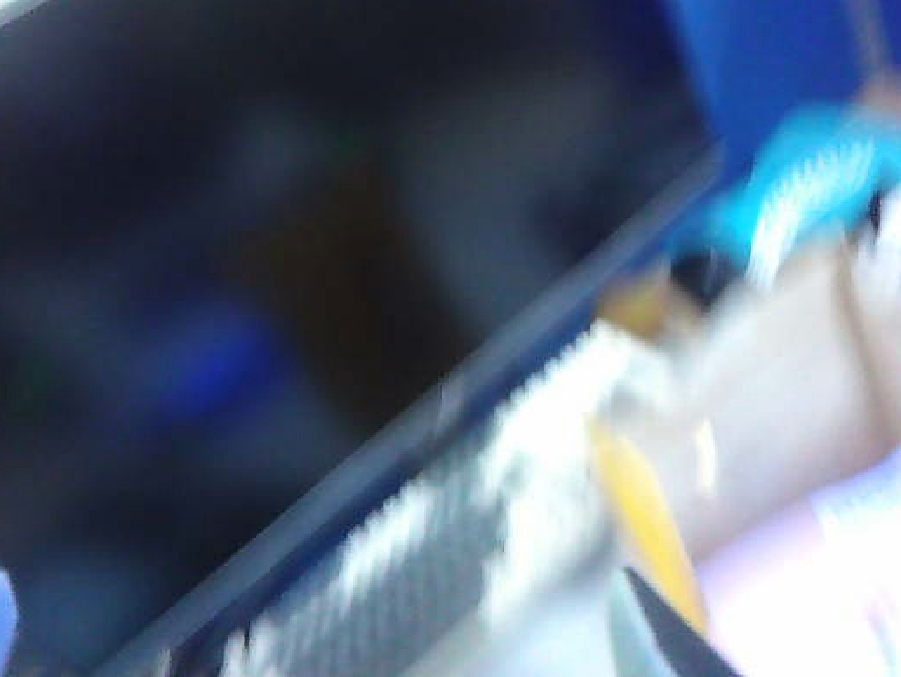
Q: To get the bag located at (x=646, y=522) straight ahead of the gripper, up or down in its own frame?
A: down
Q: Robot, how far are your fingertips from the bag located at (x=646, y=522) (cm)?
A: 25.4 cm
